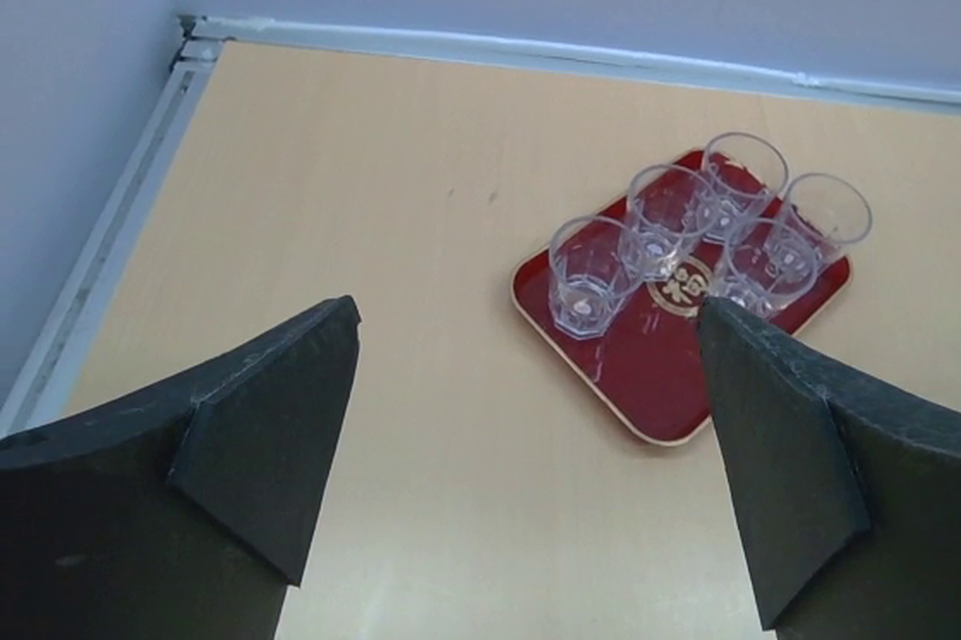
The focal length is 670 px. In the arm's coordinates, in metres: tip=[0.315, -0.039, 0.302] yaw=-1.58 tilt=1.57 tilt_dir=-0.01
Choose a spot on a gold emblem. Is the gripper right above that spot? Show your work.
Gold emblem: at (680, 295)
Going straight down, the gripper lands at: (480, 590)
Gap right in the image ≈ 0.136 m
Gap up in the image ≈ 0.198 m
Image right, in the arm's axes = (cos(yaw), sin(yaw)) = (cos(-1.58), sin(-1.58)) = (-0.009, -1.000)
Image up, in the arm's axes = (-sin(yaw), cos(yaw)) = (1.000, -0.009)
Move = gap right × image right + gap up × image up = 0.136 × (-0.009, -1.000) + 0.198 × (1.000, -0.009) = (0.197, -0.138) m
Target = tip + move = (0.315, -0.039) + (0.197, -0.138) = (0.512, -0.177) m
Length of the move = √(0.197² + (-0.138)²) = 0.241 m
Lined up (within 0.02 m)? 0.241 ≥ 0.02, so no
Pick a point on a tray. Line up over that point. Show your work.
Tray: at (642, 366)
Going straight down, the gripper lands at: (480, 590)
Gap right in the image ≈ 0.102 m
Gap up in the image ≈ 0.139 m
Image right, in the arm's axes = (cos(yaw), sin(yaw)) = (cos(-1.58), sin(-1.58)) = (-0.009, -1.000)
Image up, in the arm's axes = (-sin(yaw), cos(yaw)) = (1.000, -0.009)
Move = gap right × image right + gap up × image up = 0.102 × (-0.009, -1.000) + 0.139 × (1.000, -0.009) = (0.138, -0.103) m
Target = tip + move = (0.315, -0.039) + (0.138, -0.103) = (0.453, -0.142) m
Length of the move = √(0.138² + (-0.103)²) = 0.172 m
Lined up already (within 0.02 m)? 0.172 ≥ 0.02, so no
